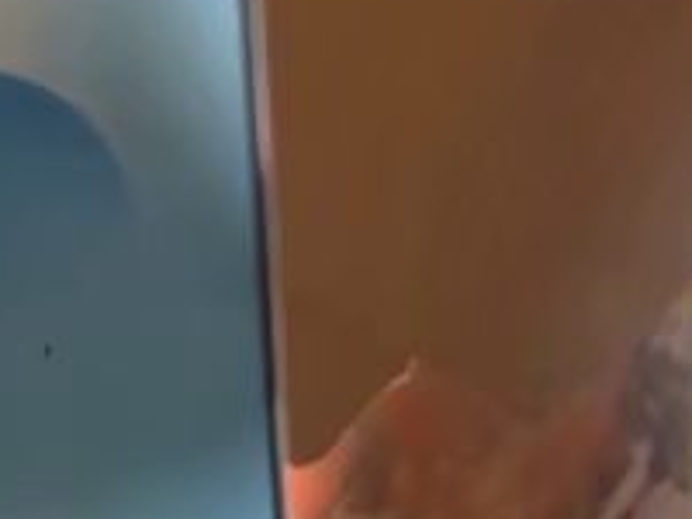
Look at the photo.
Estimate the true distance between point (323,506) and point (396,309). Tell me briefly. Straight-line distance, point (323,506) to point (396,309): 2179mm.
Quick sanity check: point (403,1) more than 2000mm out from the camera? nope
Which is more close to camera, point (607,506) or point (444,302)? Answer in a sentence. Between point (607,506) and point (444,302), the one more in the foreground is point (444,302).
Between point (444,302) and point (70,174), what's the distance? Answer in a sentence. Measured point to point, point (444,302) and point (70,174) are 982mm apart.
When you look at this picture and think about how far things are from the camera, which would you say is nearer, point (645,70) or point (70,174)? Answer in a sentence. In the comparison between point (645,70) and point (70,174), the closer to the camera is point (70,174).
If you stretched a string from point (645,70) straight to point (607,506), how long would it be? Tell me briefly. Straight-line distance, point (645,70) to point (607,506): 2374mm.
Report the depth value at point (323,506). Answer in a sentence. The camera is separated from point (323,506) by 3137mm.
